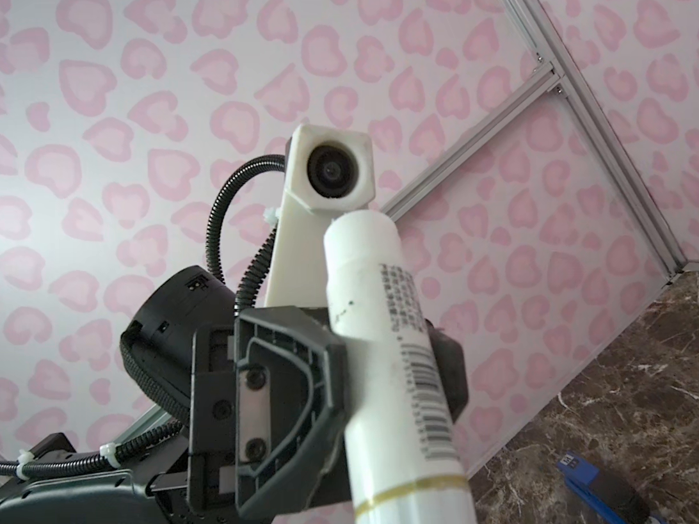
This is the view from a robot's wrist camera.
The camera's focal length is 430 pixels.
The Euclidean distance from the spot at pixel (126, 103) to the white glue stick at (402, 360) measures 28.5 inches.
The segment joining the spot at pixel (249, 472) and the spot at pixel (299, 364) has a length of 1.7 inches.
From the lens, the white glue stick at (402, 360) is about 3.9 inches away.
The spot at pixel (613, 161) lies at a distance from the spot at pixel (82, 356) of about 35.4 inches.
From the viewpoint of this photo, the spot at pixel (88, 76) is 27.4 inches away.
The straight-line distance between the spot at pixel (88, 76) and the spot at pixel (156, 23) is 4.7 inches.
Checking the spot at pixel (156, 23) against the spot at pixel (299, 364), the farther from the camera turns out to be the spot at pixel (156, 23).
